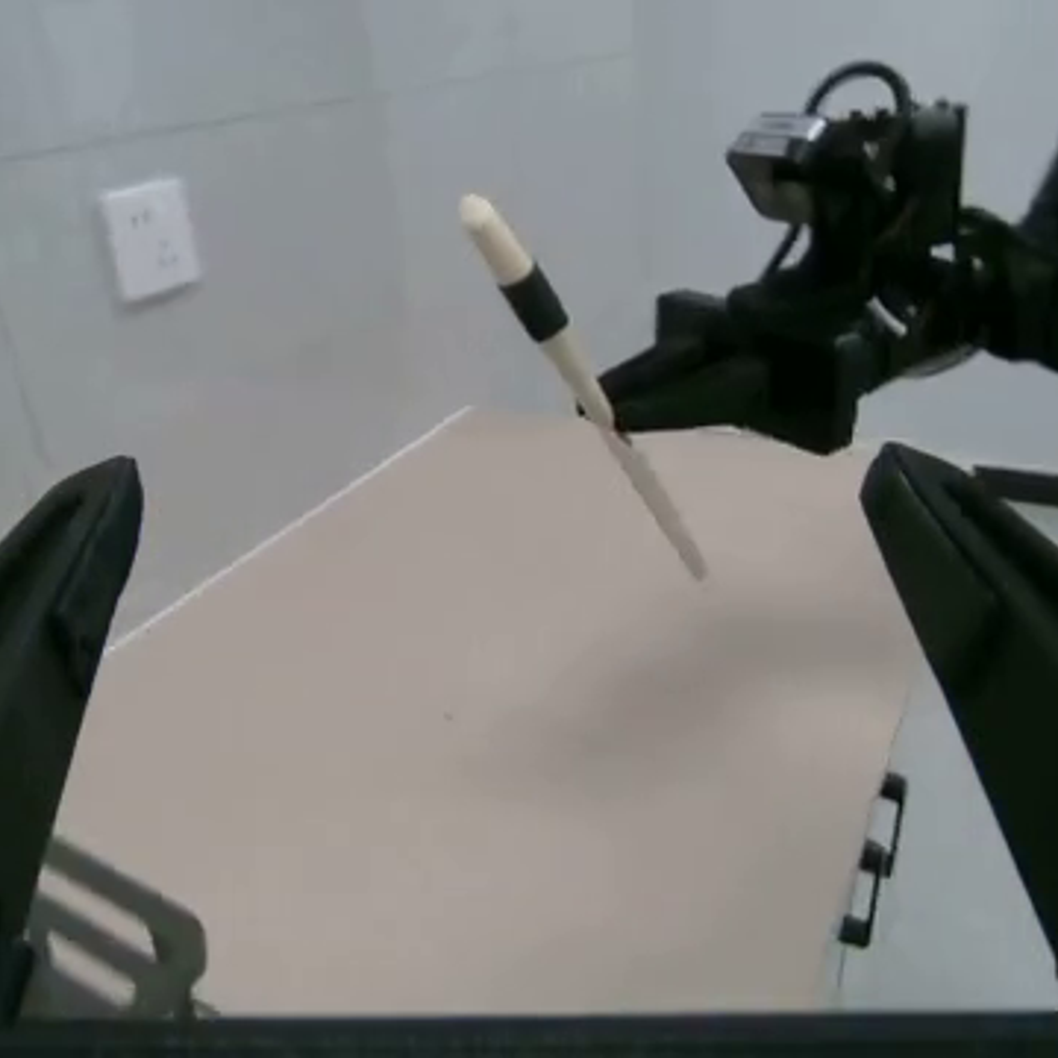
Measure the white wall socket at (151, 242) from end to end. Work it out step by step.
Real size: about 8.4 cm
Endpoints: (140, 185), (162, 292)
Size in pixels = sqrt((162 - 140)^2 + (292 - 185)^2) = 109 px
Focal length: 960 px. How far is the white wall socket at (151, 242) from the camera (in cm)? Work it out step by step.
Distance from the camera = focal length * real size / size in pixels = 960 * 8.4 / 109 = 74.0 cm
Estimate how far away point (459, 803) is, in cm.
59.5
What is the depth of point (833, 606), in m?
0.762
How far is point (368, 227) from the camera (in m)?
1.043
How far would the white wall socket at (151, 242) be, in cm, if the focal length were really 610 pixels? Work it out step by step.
Distance from the camera = focal length * real size / size in pixels = 610 * 8.4 / 109 = 47.0 cm
